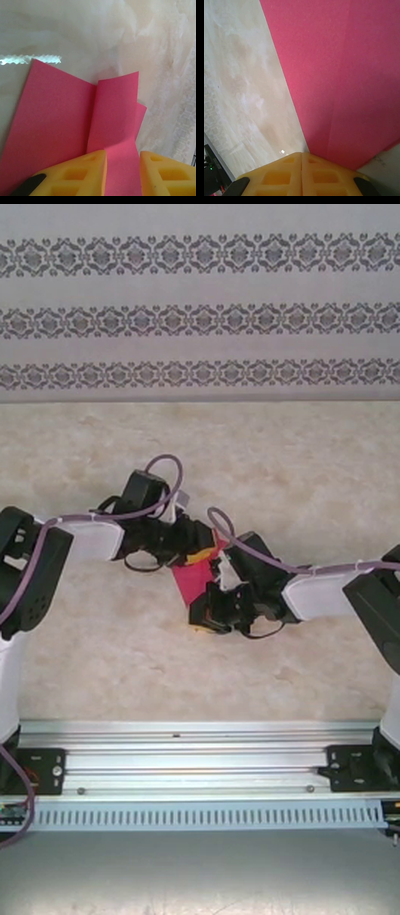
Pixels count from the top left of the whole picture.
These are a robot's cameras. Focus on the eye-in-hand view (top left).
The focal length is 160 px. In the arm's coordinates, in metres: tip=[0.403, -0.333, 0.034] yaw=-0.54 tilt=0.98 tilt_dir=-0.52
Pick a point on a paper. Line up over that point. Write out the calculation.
Paper: at (59, 114)
Where the gripper would land: (115, 153)
Error right in the image ≈ -0.025 m
Error up in the image ≈ 0.035 m
Image right, in the arm's axes = (cos(yaw), sin(yaw)) = (cos(-0.54), sin(-0.54)) = (0.858, -0.514)
Image up, in the arm's axes = (-sin(yaw), cos(yaw)) = (0.514, 0.858)
Move = error right * image right + error up * image up = -0.025 * (0.858, -0.514) + 0.035 * (0.514, 0.858) = (-0.003, 0.043) m
New position = tip + move = (0.403, -0.333) + (-0.003, 0.043) = (0.400, -0.290) m
Length of the move = sqrt((-0.003)^2 + 0.043^2) = 0.043 m
Lined up already (within 0.02 m)? 0.043 >= 0.02, so no
